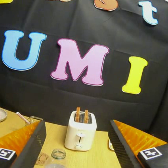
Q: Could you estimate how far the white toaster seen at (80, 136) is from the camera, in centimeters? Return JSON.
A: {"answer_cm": 48.2}
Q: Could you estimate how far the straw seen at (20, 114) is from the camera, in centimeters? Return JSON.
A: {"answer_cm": 50.6}
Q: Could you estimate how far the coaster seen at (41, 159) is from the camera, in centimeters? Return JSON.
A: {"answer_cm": 38.8}
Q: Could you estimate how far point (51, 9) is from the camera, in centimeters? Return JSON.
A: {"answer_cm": 77.0}
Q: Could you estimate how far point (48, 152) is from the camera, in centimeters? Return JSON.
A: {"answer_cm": 44.6}
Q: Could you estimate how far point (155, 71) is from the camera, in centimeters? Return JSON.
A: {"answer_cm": 86.7}
